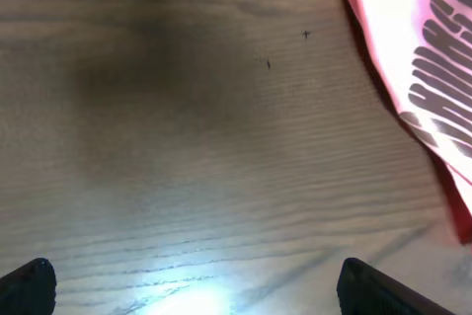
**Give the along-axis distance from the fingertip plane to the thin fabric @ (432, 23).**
About 20.3 centimetres

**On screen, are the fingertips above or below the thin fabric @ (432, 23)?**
Below

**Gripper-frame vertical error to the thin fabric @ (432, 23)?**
Up: 6.0 centimetres

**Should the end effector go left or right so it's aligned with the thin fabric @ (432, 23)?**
Right

